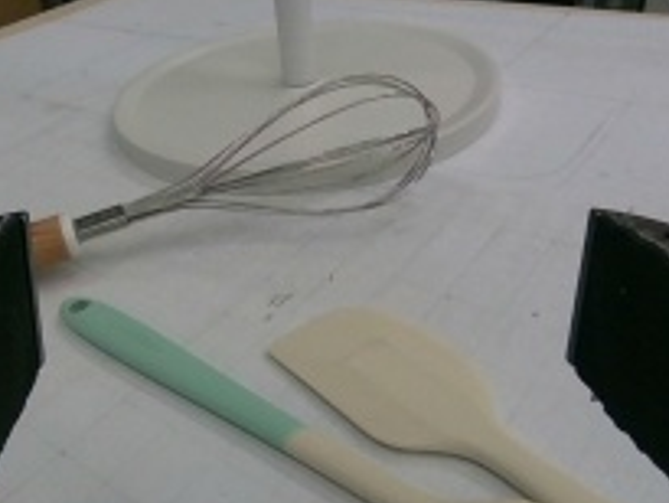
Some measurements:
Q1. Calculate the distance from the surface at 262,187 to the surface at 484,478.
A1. about 16.3 cm

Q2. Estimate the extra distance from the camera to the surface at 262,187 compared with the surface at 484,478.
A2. about 12.1 cm

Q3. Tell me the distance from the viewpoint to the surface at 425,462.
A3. about 19.1 cm

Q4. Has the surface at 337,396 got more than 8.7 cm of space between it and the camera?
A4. yes

